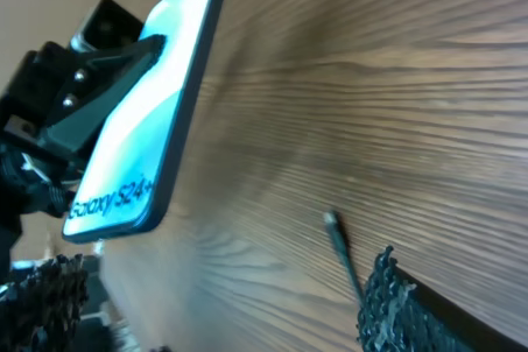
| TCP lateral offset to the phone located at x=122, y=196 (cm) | left 4.0 |
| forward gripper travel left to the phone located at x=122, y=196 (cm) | 4.9 |
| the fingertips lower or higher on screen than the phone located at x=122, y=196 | lower |
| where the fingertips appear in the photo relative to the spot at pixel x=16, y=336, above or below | above |
